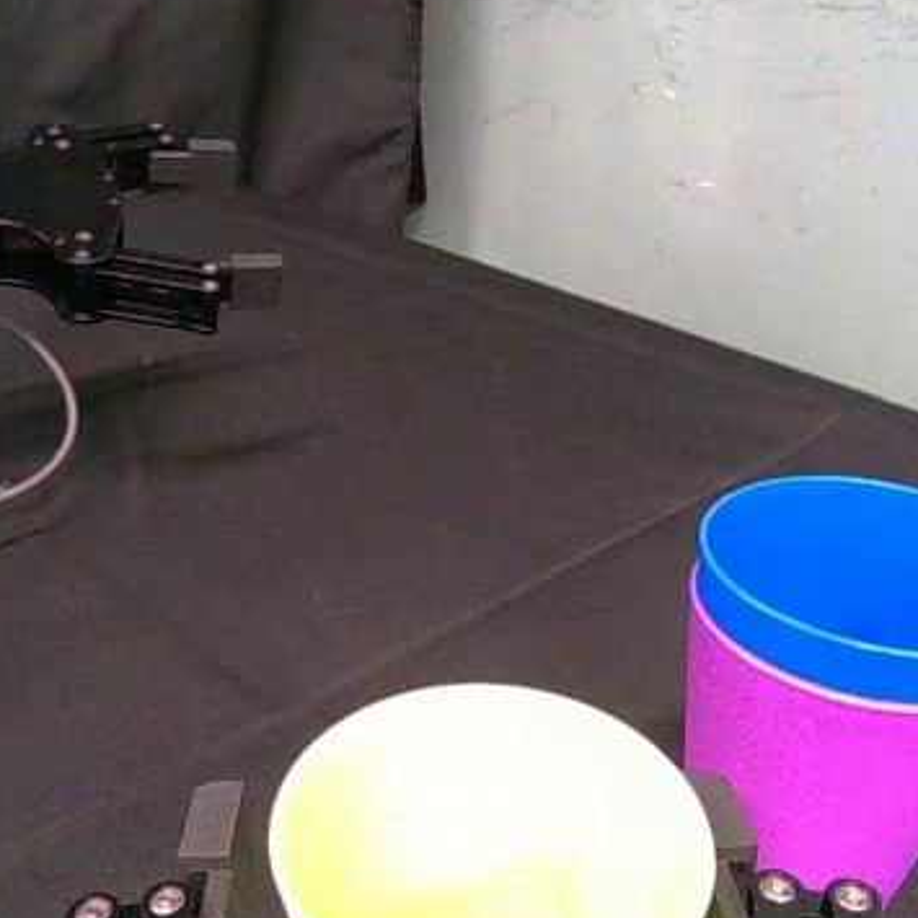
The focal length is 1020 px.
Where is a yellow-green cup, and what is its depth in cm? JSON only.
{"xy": [490, 841], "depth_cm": 18.6}
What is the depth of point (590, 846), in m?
0.179
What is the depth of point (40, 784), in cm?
27.0
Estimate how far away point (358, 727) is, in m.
0.176
